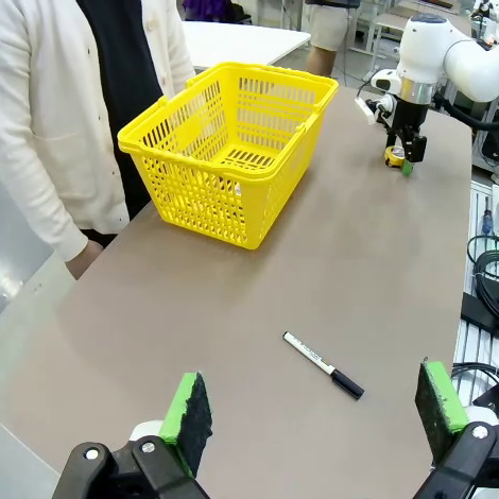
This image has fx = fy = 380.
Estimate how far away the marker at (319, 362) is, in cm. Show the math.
Actual span ≈ 13.6 cm
Endpoints: (284, 335), (361, 395)
Span in pixels = √((361 − 284)² + (395 − 335)²) = 98 px
Depth = focal length × actual span ÷ span in pixels = 380 × 13.6 ÷ 98 = 52.7 cm
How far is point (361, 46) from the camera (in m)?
3.61
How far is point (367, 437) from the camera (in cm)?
44.8
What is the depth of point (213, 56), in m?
1.28
